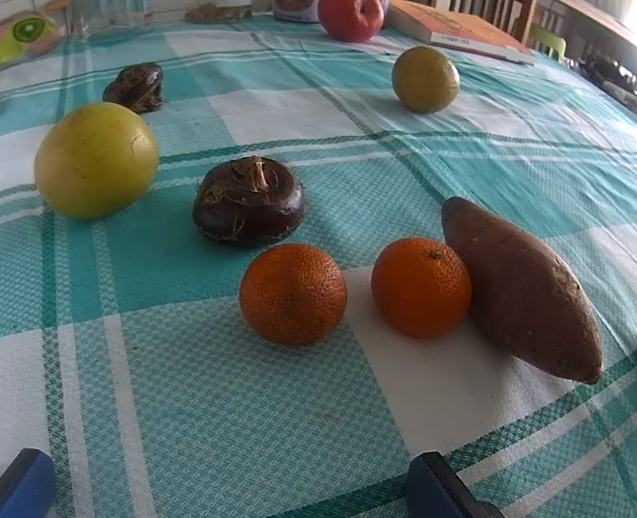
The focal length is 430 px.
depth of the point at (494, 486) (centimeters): 11
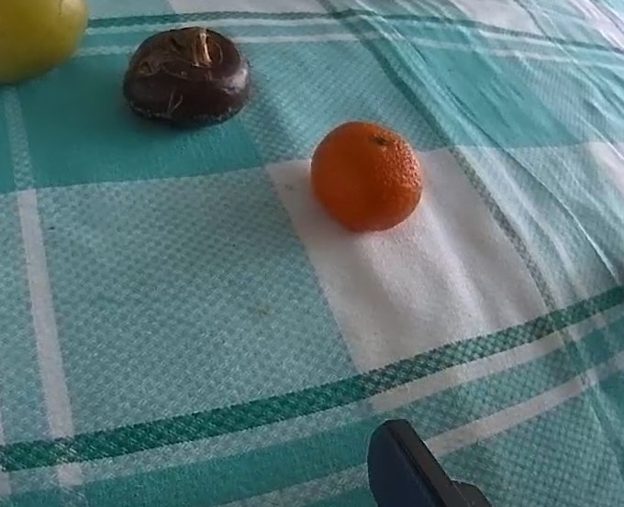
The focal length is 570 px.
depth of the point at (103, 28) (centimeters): 22
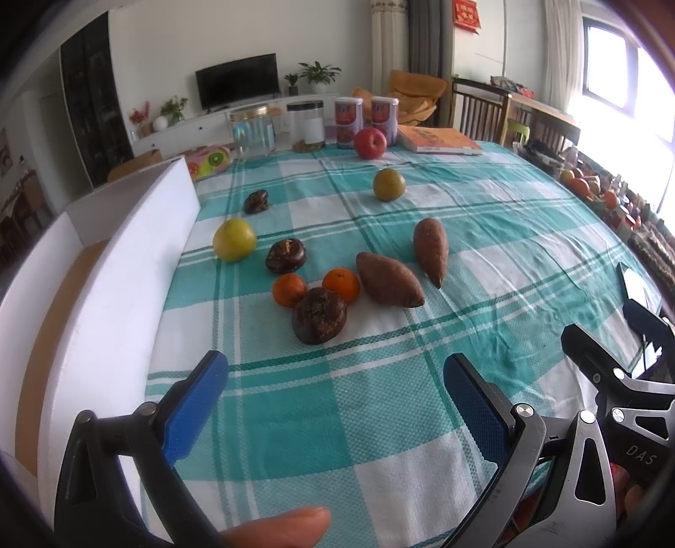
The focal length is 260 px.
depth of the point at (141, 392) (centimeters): 17
